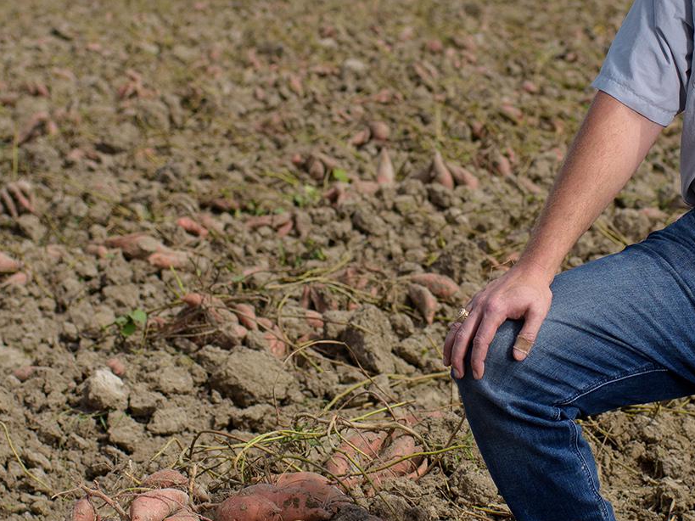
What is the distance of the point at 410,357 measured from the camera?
457 centimetres

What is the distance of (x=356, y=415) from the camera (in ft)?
13.4

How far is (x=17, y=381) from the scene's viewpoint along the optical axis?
467 centimetres

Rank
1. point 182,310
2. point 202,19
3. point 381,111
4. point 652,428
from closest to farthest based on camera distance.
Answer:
1. point 652,428
2. point 182,310
3. point 381,111
4. point 202,19

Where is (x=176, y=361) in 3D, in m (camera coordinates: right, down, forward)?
(-0.60, 0.36, 4.66)

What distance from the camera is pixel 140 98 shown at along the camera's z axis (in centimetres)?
856

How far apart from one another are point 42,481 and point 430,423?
47.0 inches

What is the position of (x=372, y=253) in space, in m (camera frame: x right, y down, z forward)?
(0.12, -0.03, 5.55)

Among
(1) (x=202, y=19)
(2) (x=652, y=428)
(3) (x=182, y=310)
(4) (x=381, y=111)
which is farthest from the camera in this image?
(1) (x=202, y=19)

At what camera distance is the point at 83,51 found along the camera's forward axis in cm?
1107

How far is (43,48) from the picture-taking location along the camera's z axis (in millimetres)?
11345

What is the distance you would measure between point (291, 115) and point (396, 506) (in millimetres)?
4733

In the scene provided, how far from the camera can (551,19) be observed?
12.6 m

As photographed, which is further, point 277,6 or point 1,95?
point 277,6

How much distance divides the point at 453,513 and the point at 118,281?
227cm

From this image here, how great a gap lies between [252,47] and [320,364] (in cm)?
659

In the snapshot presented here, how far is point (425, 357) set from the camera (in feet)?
14.9

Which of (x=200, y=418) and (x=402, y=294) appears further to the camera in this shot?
(x=402, y=294)

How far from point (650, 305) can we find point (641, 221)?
9.65ft

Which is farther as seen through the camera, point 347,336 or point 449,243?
point 449,243

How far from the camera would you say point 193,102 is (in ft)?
27.9

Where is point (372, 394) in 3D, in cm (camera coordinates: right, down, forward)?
(9, 45, 431)

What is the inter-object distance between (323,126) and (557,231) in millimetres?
5142
